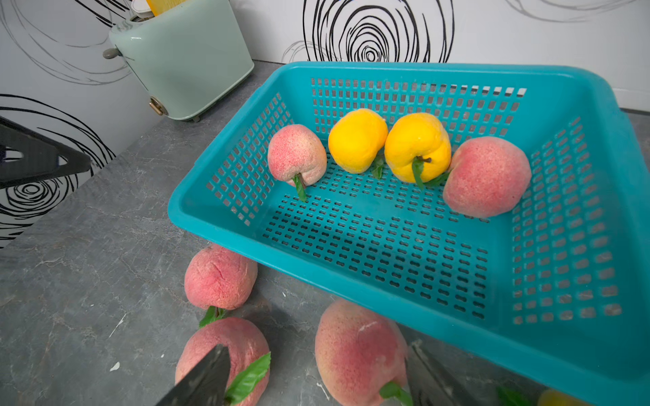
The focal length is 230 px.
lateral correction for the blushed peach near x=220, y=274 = left
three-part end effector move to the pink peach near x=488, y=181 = right 0.158 metres / up 0.010 metres / forward 0.137 metres
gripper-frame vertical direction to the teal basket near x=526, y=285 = down
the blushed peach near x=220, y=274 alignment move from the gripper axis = left 0.095 metres / down 0.066 metres
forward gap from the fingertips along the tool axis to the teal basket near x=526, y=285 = 0.081 metres
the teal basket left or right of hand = right
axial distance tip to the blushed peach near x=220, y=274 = 0.102 metres
